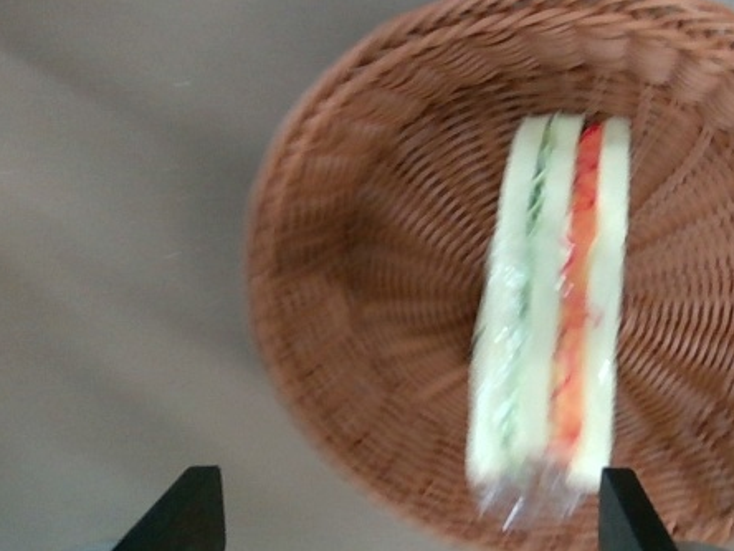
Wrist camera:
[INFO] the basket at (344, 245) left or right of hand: left
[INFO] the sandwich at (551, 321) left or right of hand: right
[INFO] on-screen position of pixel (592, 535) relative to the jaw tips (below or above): below
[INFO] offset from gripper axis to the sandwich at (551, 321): 5 centimeters right / 2 centimeters up
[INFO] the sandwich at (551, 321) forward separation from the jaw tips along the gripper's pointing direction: 8 centimeters
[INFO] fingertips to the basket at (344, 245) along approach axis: 18 centimeters
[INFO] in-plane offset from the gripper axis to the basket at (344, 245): 5 centimeters left / 4 centimeters up
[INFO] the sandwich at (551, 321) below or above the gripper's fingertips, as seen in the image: above
